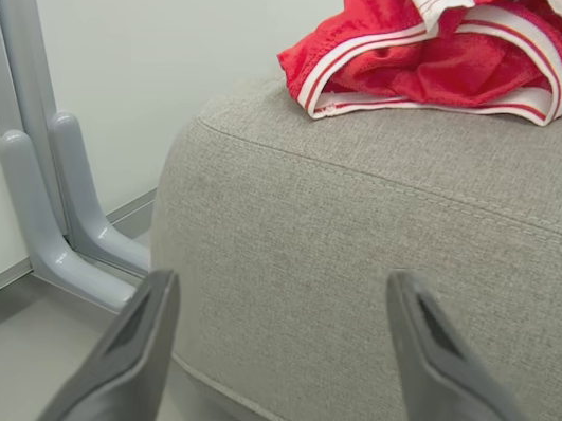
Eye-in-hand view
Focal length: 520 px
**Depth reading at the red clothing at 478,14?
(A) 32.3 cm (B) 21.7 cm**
(A)

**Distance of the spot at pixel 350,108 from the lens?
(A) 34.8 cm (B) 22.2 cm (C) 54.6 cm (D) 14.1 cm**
(A)

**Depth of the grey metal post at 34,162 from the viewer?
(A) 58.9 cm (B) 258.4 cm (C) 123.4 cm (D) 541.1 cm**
(A)

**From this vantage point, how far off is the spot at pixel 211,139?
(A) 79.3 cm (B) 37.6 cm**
(B)

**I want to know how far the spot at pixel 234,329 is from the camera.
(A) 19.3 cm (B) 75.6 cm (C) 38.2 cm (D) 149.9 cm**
(C)

